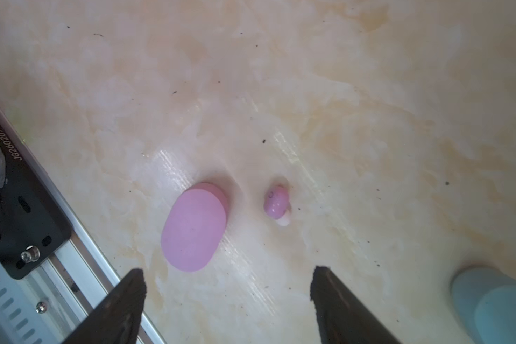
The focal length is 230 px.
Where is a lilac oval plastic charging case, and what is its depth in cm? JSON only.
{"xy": [194, 228], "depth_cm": 16.5}
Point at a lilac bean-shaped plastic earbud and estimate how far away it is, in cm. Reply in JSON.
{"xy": [276, 205], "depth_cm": 16.8}
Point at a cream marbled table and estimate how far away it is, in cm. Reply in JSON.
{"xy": [288, 55], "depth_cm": 17.1}
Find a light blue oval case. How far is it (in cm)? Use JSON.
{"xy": [503, 313], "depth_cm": 14.4}
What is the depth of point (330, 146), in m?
0.17
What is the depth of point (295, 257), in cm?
18.2
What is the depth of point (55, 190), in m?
0.20
